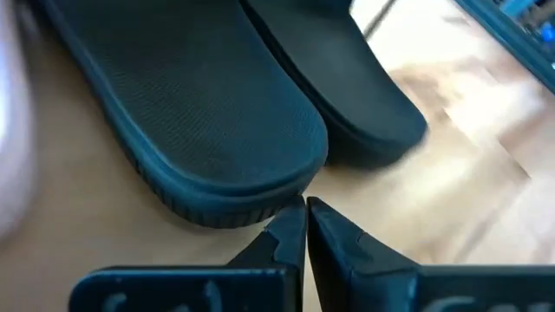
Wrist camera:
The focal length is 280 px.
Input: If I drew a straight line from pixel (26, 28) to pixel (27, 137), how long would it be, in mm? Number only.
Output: 61
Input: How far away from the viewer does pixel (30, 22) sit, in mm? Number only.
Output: 133
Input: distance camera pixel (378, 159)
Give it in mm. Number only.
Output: 153
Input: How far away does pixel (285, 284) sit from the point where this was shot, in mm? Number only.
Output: 35
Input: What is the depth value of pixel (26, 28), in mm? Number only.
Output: 130
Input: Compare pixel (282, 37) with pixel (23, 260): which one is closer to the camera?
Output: pixel (23, 260)
